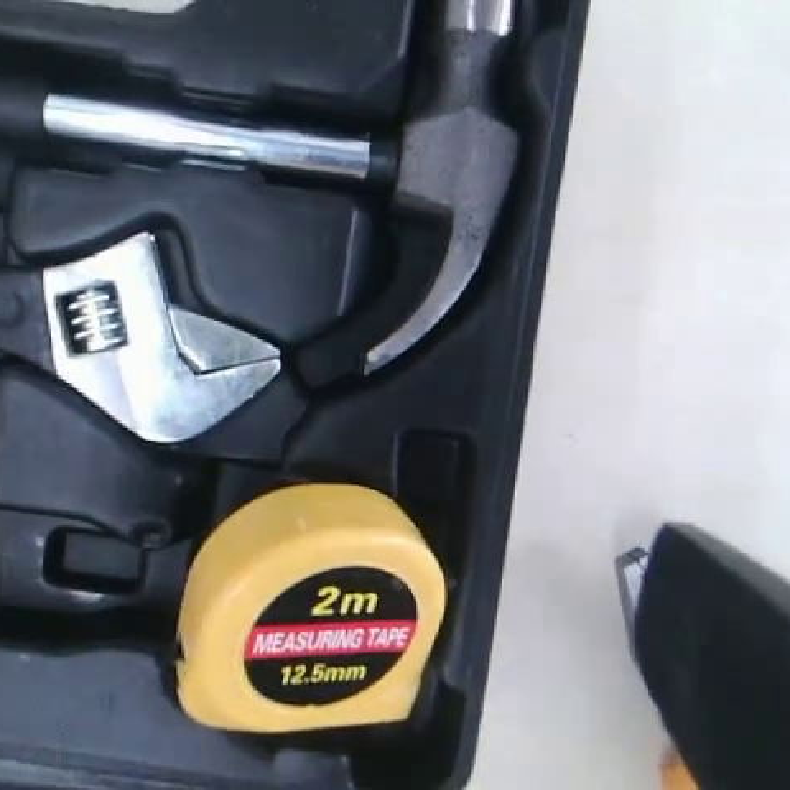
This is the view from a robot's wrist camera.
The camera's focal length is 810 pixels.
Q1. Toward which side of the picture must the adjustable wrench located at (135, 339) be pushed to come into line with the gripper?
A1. right

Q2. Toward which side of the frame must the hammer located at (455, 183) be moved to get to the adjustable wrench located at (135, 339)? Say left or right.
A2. left

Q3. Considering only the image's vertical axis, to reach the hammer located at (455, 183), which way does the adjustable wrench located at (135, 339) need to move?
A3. up

